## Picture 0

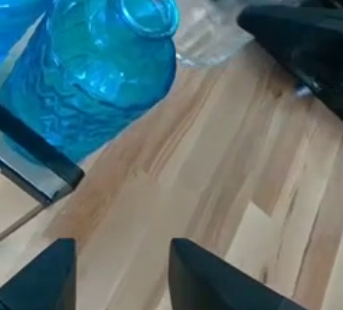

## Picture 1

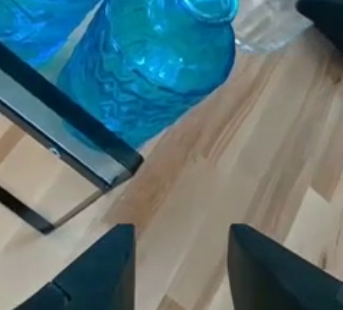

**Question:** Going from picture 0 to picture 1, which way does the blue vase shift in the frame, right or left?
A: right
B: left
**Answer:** A

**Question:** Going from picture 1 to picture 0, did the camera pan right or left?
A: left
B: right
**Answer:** B

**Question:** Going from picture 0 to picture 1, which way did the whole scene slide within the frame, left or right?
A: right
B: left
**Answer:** A

